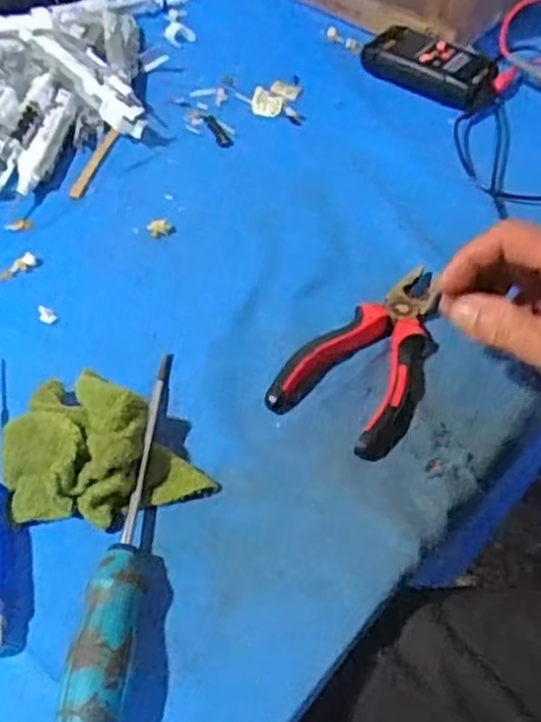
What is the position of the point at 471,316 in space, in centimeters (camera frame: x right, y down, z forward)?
(11.0, -2.4, 42.1)

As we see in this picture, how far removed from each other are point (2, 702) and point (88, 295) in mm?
272

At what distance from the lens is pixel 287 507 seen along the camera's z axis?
1.373 ft

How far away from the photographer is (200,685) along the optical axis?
360mm

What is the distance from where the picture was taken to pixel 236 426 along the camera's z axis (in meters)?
0.46

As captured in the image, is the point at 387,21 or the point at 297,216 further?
the point at 387,21

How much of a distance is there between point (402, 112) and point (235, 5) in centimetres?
22.9

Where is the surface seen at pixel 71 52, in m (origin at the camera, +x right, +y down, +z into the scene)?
(-0.162, -0.250, 0.658)

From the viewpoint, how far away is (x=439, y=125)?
0.67 metres

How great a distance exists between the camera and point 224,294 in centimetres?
52.4

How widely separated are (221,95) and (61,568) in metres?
0.45

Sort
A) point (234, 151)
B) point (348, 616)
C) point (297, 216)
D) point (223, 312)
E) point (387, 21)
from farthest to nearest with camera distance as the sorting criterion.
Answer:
point (387, 21), point (234, 151), point (297, 216), point (223, 312), point (348, 616)

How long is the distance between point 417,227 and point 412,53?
20.4 centimetres

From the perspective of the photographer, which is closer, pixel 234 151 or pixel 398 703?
pixel 398 703

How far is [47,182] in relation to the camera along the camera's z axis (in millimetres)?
590

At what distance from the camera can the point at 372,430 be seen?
43.8 centimetres

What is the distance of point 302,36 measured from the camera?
0.75m

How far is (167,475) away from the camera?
0.42m

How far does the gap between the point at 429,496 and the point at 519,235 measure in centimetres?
14.8

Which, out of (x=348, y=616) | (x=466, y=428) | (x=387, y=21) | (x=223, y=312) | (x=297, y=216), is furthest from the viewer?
(x=387, y=21)

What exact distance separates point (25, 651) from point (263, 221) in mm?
338

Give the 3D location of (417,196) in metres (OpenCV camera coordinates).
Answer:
(0.113, -0.125, 0.600)

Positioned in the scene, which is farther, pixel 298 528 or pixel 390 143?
pixel 390 143
